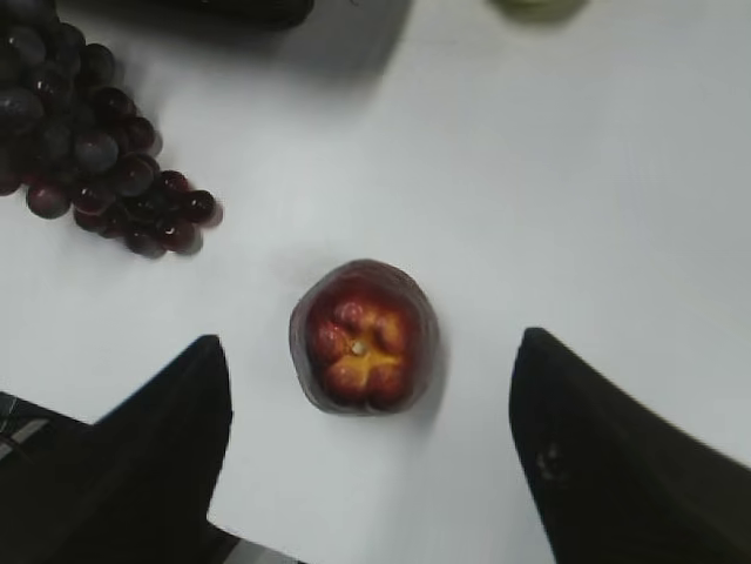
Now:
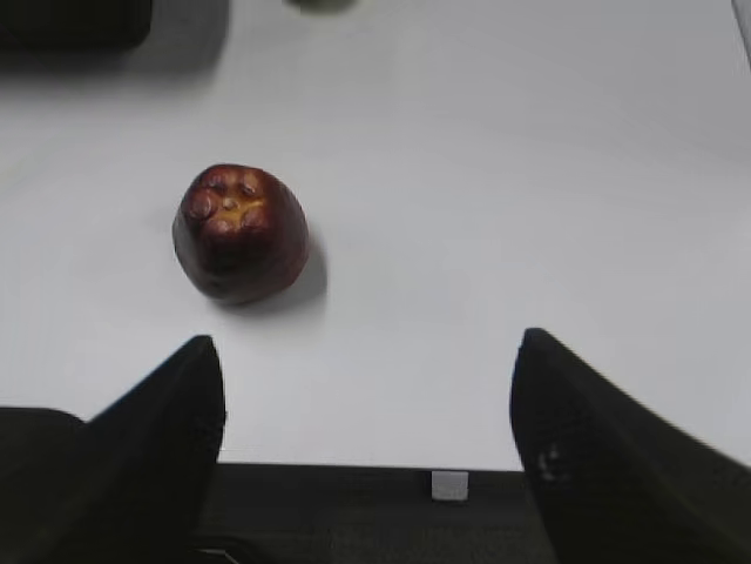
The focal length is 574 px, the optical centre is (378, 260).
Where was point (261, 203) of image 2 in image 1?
[395, 362]
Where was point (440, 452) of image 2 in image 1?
out of view
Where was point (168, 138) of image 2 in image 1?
[309, 160]
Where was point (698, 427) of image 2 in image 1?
out of view
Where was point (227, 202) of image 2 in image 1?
[356, 347]
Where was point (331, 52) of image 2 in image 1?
[526, 81]
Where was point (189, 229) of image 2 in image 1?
[308, 358]
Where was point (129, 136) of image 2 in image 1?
[268, 149]
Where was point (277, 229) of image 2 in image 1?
[406, 392]
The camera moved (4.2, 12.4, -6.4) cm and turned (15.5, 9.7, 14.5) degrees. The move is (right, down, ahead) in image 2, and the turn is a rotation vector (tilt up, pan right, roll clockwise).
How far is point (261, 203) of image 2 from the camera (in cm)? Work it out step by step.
In image 1: (395, 362)
Lens distortion: small
With the camera's turn undone = (395, 362) rotated by (-15.5, -9.7, -14.5) degrees = (343, 539)
Disparity in y = 539 - 203 = 336 px
Pixels from centre = 539 - 260 = 279 px
Depth = (focal length * move down - pixels from centre * move ahead) / disparity = (574 * 12.4 - 279 * (-6.4)) / 336 = (7117.6 - (-1785.6)) / 336 = 8903.2 / 336 = 26.5 cm
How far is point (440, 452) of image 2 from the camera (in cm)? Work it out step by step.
In image 1: out of view, so can't triangulate
Depth ≈ 29.6 cm
